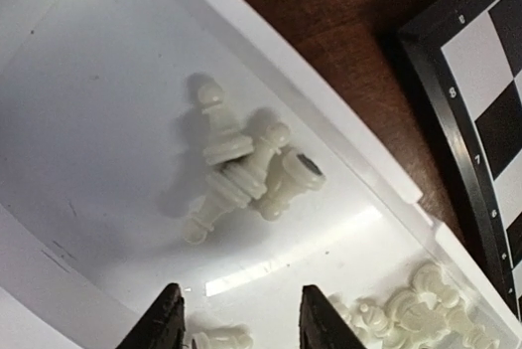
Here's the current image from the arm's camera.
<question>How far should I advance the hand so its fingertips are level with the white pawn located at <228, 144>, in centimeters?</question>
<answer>approximately 2.4 centimeters</answer>
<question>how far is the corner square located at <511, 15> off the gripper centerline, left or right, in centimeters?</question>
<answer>11.4 centimeters right</answer>
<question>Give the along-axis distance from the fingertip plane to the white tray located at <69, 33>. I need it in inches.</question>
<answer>approximately 1.5 inches</answer>
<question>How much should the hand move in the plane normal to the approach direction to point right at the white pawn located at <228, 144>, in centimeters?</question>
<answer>0.4 centimeters left, then 4.2 centimeters up</answer>
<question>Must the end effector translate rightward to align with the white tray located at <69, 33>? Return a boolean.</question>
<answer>false</answer>
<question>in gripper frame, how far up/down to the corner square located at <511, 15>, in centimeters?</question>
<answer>8.7 centimeters up</answer>
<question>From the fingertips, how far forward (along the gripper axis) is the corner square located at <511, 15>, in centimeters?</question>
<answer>approximately 5.3 centimeters</answer>
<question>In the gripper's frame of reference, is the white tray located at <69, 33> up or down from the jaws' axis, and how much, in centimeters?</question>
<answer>7.4 centimeters up</answer>
